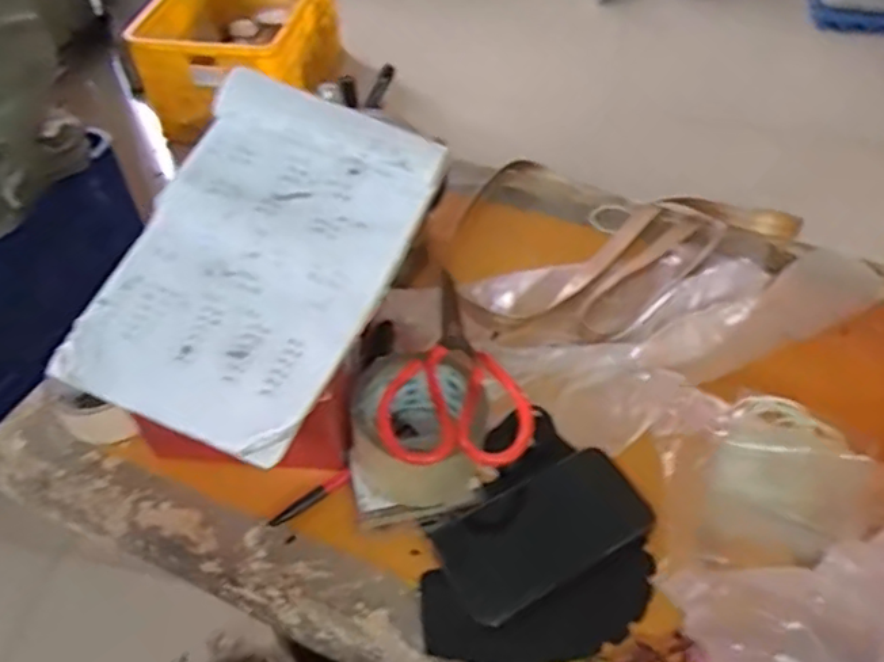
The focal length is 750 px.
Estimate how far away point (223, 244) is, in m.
0.545
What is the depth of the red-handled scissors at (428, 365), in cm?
56.9
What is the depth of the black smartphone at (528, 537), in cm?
54.2
